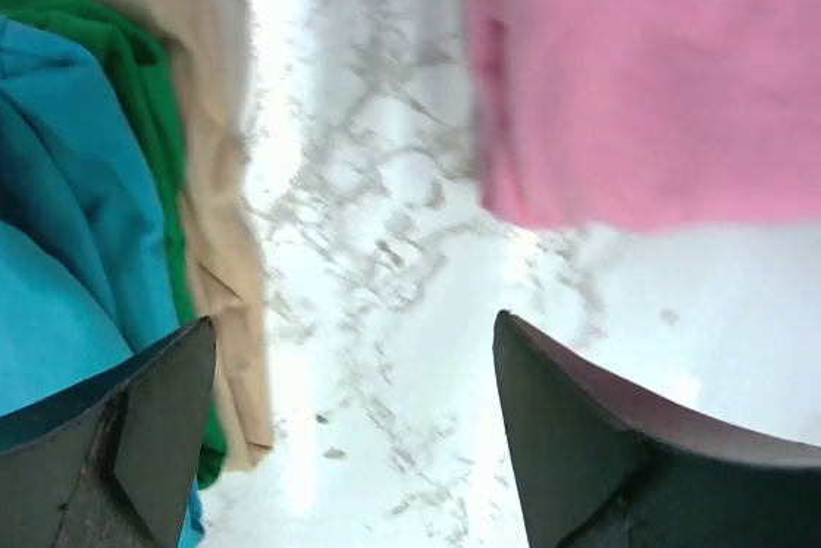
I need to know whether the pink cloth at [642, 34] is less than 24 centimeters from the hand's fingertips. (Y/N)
Y
